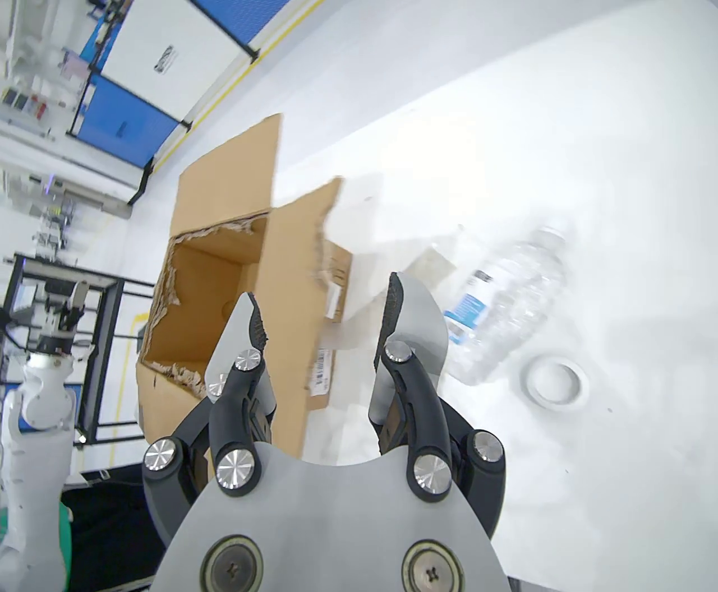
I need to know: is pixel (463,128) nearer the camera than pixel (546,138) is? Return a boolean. false
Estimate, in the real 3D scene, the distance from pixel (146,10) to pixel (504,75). Around 348.0 centimeters.
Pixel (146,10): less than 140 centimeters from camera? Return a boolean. false
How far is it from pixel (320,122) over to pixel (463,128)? Close to 170.5 centimeters.
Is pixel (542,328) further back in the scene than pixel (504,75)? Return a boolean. false
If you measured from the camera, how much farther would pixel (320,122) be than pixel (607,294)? It's 154.8 centimeters deeper.
